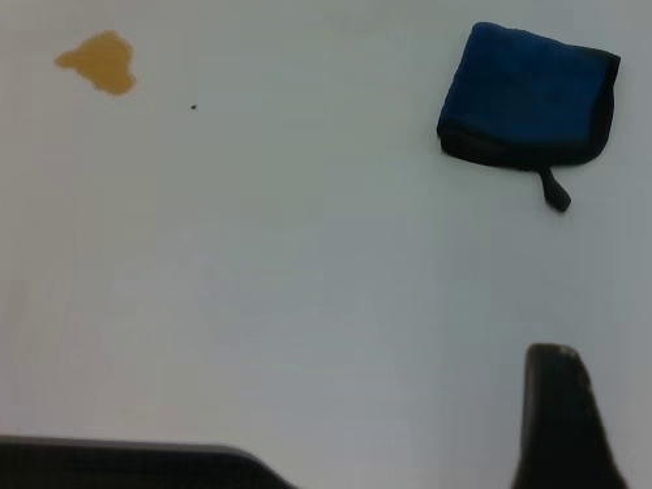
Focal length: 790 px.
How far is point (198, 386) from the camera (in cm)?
47.8
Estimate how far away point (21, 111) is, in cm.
58.4
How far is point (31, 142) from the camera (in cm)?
56.9
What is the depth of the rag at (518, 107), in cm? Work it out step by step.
Physical size ~ 11.7 cm
Endpoints: (452, 83), (607, 140)
Size in pixels = sqrt((607 - 452)**2 + (140 - 83)**2) = 165 px
Distance = focal length * physical size / size in pixels = 790 * 11.7 / 165 = 56.0 cm
